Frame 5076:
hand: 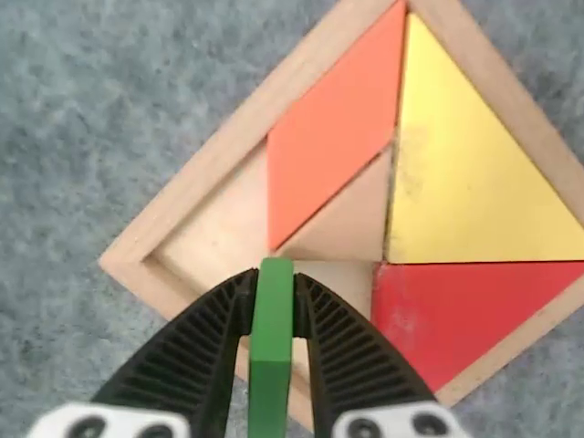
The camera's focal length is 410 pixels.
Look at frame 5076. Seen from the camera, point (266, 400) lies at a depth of 9.7 cm.
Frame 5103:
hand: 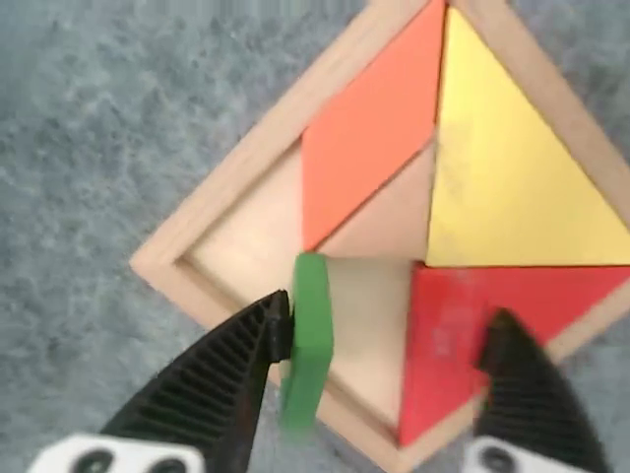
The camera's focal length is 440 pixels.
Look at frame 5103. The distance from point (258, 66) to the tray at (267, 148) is 2.2 cm.
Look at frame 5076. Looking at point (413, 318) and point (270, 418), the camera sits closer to point (270, 418).
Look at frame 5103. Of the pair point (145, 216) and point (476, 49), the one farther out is point (145, 216).
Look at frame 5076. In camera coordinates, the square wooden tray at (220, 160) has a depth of 11.5 cm.
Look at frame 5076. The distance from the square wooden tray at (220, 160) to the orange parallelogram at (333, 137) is 3.2 cm.
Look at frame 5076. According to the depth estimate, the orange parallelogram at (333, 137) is 11.4 cm from the camera.
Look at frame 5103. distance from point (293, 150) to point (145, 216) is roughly 4.9 cm
